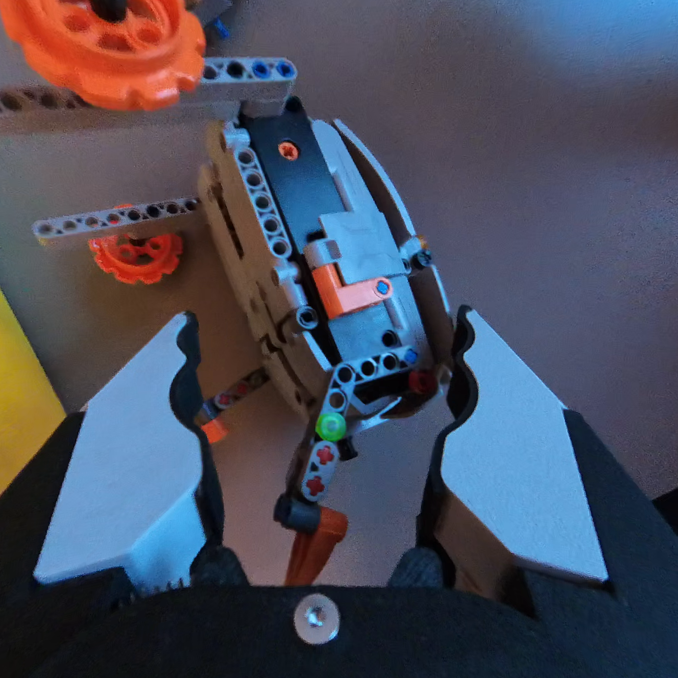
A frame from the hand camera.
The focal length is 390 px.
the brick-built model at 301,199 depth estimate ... 12.9 centimeters
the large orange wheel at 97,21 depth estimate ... 8.1 centimeters
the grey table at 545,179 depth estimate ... 19.8 centimeters
